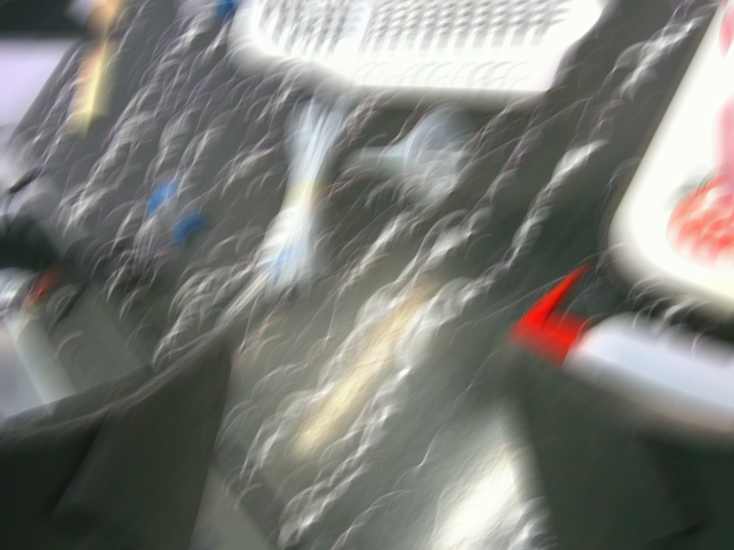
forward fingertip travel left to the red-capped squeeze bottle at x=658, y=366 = 32 mm
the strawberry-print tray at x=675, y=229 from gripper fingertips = 239 mm
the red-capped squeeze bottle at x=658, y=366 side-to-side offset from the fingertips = right by 151 mm
